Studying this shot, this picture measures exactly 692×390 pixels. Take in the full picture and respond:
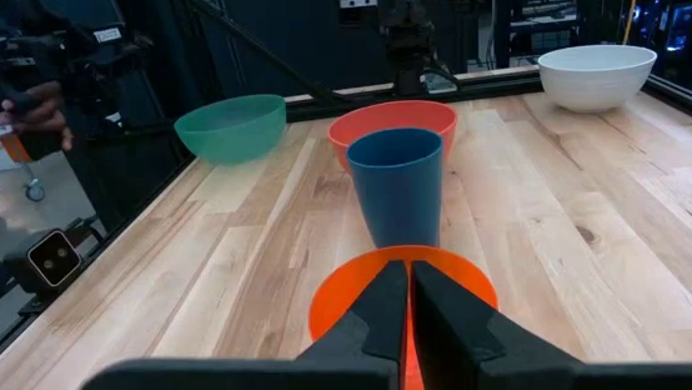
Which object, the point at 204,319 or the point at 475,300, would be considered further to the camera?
the point at 204,319

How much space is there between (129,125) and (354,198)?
610 mm

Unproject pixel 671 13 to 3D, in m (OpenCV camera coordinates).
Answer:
(2.618, -1.464, 3.137)

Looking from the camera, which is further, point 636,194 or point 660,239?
point 636,194

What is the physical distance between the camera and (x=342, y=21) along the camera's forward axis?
1.805 ft

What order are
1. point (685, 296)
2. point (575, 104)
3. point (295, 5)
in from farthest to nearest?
1. point (295, 5)
2. point (575, 104)
3. point (685, 296)

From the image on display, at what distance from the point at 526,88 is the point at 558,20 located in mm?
2201

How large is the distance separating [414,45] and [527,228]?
419mm

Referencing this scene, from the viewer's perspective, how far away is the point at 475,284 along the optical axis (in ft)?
0.866

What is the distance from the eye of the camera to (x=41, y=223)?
2955 millimetres

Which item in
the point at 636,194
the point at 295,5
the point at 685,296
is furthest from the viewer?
the point at 295,5

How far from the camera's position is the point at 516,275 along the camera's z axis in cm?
31.6

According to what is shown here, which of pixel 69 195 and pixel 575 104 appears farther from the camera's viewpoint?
pixel 69 195

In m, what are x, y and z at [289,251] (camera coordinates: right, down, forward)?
(-0.056, 0.056, 0.403)

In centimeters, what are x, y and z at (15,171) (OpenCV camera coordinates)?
(-289.1, -19.9, 368.4)

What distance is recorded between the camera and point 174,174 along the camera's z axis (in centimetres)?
64.0

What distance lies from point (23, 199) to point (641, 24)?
5.268 meters

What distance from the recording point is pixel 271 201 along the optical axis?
1.643 ft

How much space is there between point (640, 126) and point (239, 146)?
1.809 feet

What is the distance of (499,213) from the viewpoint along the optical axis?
397 mm

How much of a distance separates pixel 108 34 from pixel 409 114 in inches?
23.95

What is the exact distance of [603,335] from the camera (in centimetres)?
25.4

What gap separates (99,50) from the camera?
29.49 inches
